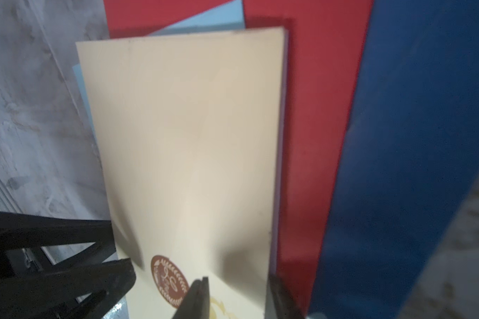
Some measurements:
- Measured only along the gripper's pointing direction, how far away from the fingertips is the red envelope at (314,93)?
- About 0.2 inches.
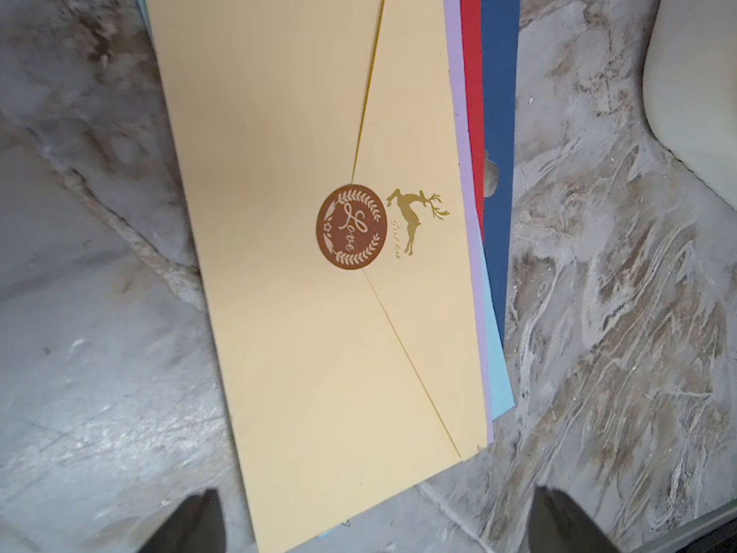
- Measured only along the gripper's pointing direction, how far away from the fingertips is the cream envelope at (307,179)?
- About 4.3 inches.
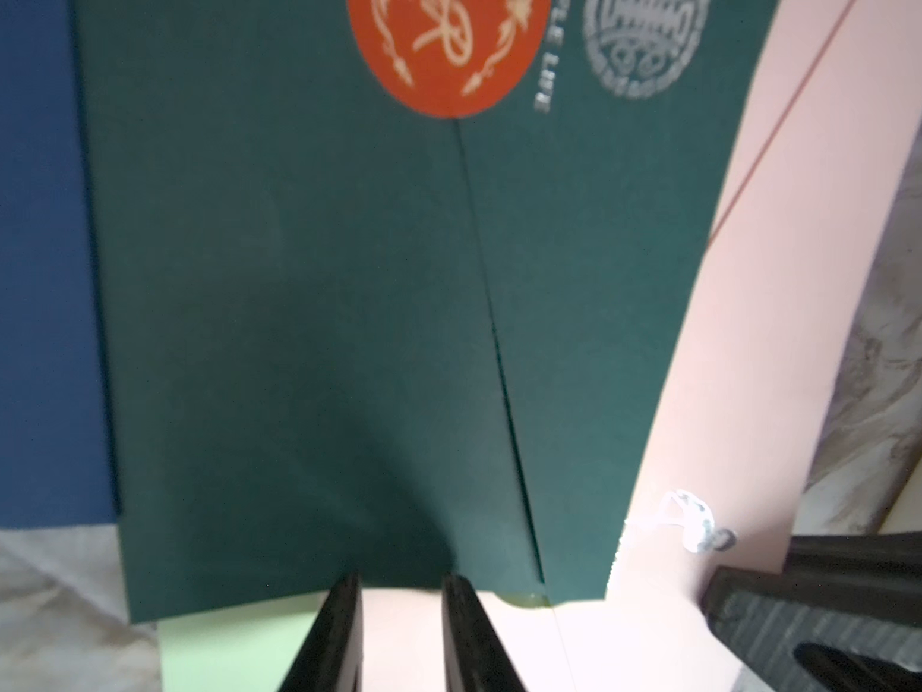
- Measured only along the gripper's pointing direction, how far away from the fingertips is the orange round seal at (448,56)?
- About 0.9 inches.
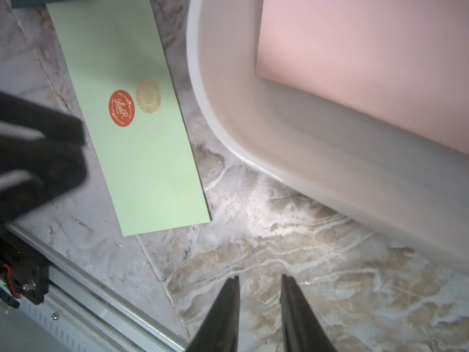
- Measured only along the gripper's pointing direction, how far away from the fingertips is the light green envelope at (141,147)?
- About 4.3 inches.
